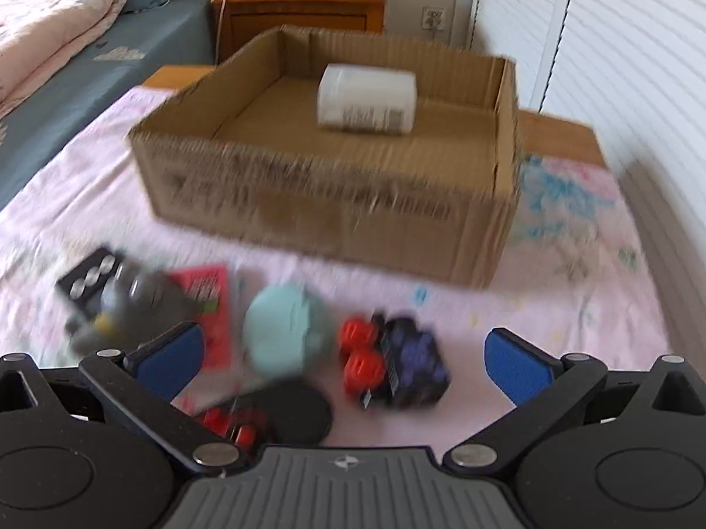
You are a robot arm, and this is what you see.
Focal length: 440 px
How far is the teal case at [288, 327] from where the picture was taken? about 23.0 cm
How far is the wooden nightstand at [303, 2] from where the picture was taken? about 104.8 cm
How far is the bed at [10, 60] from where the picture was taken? about 62.6 cm
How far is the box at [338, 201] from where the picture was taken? about 25.0 cm
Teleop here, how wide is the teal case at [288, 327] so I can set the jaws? about 5.4 cm
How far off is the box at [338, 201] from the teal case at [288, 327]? about 7.6 cm
